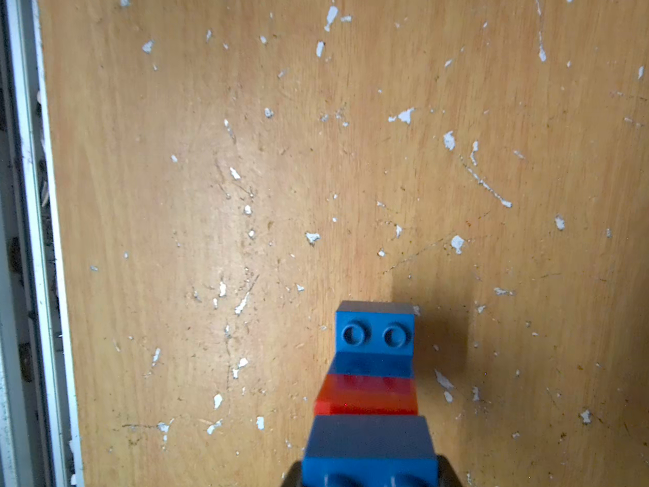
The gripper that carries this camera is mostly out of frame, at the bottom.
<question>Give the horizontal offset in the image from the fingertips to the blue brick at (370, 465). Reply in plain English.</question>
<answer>Best guess: 2 mm right.</answer>
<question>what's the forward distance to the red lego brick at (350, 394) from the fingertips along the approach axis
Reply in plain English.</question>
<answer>I'd say 17 mm.</answer>
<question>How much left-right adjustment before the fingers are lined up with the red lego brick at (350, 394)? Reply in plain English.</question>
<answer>It's 3 mm left.</answer>
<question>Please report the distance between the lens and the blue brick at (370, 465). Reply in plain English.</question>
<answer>I'd estimate 77 mm.</answer>
